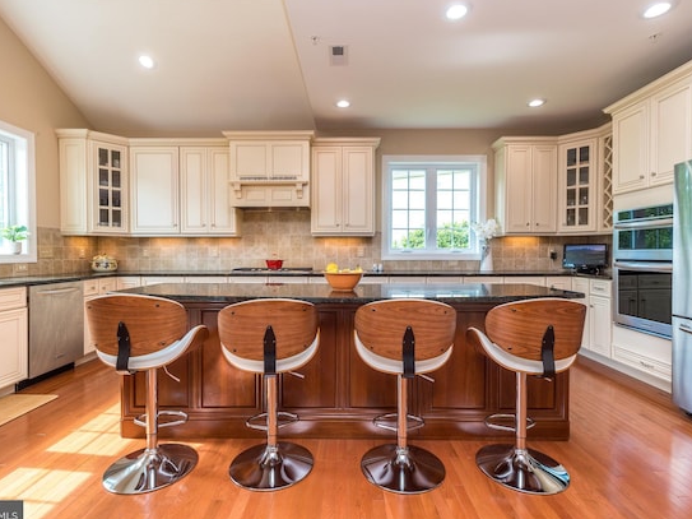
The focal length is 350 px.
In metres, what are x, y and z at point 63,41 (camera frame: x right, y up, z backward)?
(-2.85, 2.19, -3.47)

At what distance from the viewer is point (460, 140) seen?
15.4ft

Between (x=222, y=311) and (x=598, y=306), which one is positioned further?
(x=598, y=306)

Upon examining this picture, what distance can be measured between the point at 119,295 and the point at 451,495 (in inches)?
73.0

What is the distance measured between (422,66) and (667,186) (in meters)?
2.28

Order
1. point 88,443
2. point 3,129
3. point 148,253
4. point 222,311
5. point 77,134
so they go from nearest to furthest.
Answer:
point 222,311
point 88,443
point 3,129
point 77,134
point 148,253

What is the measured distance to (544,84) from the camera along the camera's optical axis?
3.53 metres

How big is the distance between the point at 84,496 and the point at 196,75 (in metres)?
3.84

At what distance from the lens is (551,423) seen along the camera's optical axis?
2202 millimetres

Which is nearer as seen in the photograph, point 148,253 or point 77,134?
point 77,134

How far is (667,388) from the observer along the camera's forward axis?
2.94 m

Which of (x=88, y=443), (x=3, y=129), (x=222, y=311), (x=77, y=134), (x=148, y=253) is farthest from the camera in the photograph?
(x=148, y=253)

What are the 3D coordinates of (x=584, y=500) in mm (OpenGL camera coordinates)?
(1130, -1143, -1676)

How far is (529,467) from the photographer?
1.84 meters

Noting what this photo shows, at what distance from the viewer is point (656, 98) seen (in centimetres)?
295

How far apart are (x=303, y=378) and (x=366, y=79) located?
282 centimetres

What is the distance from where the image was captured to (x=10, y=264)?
10.9 feet

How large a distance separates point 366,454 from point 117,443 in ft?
5.05

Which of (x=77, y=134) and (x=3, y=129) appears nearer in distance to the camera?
(x=3, y=129)

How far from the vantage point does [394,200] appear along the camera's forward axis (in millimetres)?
4790

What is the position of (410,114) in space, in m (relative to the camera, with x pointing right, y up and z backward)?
(0.78, 1.75, -4.19)

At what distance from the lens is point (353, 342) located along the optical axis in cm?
215

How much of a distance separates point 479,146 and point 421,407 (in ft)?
12.3
